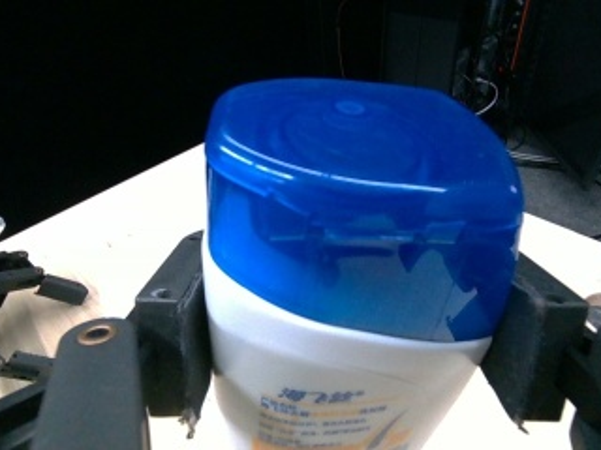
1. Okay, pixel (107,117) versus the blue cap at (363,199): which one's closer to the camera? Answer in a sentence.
The closer one is the blue cap at (363,199).
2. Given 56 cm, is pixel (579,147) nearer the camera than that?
no
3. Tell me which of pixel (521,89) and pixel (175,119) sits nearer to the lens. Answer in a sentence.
Pixel (175,119) is closest.
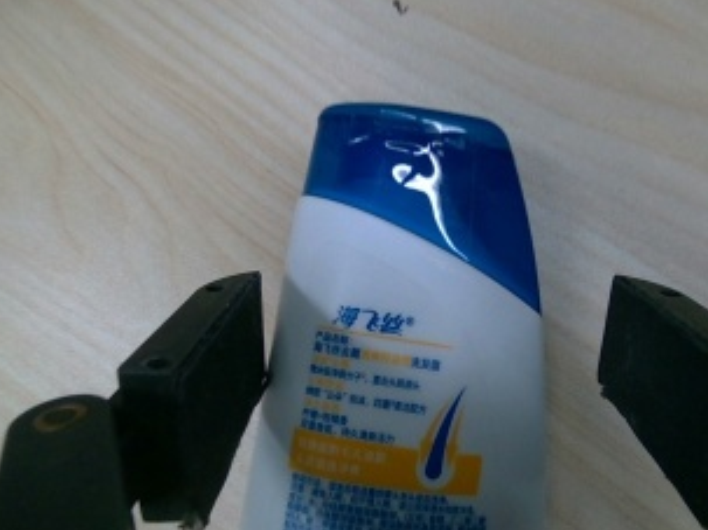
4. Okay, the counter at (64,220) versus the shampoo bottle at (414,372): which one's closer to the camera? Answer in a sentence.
The closer one is the shampoo bottle.
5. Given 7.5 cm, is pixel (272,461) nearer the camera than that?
no
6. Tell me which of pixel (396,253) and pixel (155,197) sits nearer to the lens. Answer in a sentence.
Pixel (396,253) is closest.
